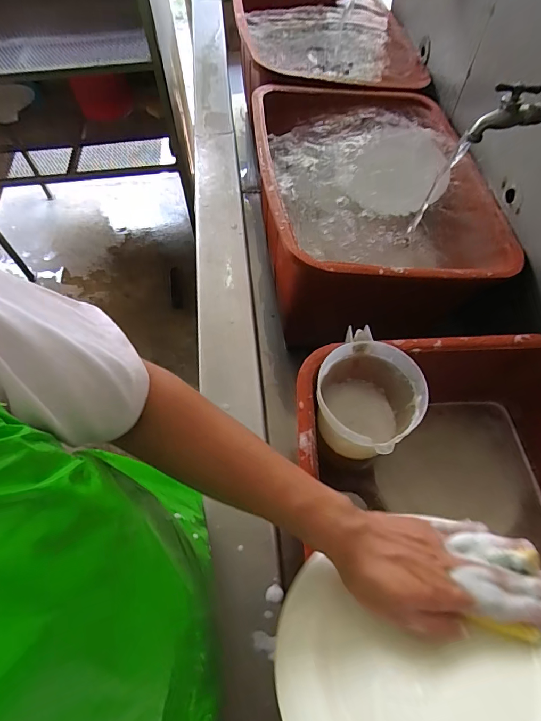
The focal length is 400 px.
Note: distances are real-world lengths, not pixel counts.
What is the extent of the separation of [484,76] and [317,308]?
0.566m

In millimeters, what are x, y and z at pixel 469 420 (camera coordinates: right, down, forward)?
(351, 106, 714)

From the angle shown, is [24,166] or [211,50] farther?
[24,166]

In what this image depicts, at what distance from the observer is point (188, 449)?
1.189 feet

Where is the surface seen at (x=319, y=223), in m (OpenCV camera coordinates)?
(0.091, -0.255, 0.756)

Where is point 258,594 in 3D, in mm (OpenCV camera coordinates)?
(-16, 310, 536)

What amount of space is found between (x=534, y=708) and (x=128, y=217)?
2.124 meters

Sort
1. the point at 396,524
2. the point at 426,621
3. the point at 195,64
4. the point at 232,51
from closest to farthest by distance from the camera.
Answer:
the point at 426,621 → the point at 396,524 → the point at 195,64 → the point at 232,51

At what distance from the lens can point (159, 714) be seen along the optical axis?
222mm

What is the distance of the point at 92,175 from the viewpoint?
1387 mm

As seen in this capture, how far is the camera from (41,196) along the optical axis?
1934 millimetres

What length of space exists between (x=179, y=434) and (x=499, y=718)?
31.3 centimetres

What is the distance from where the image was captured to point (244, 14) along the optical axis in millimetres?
1052

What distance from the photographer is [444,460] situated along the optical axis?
716 mm

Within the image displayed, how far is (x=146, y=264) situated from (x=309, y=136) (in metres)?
1.112

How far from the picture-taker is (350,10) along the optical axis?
0.964m

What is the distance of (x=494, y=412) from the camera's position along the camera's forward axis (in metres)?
0.724

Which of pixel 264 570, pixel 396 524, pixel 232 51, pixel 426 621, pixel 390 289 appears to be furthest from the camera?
pixel 232 51

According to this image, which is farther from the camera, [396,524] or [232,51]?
[232,51]

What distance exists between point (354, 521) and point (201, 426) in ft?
0.533

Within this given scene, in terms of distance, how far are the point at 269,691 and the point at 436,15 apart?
1434 millimetres

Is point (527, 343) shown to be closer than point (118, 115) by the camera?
Yes

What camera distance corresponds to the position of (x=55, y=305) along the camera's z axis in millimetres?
315
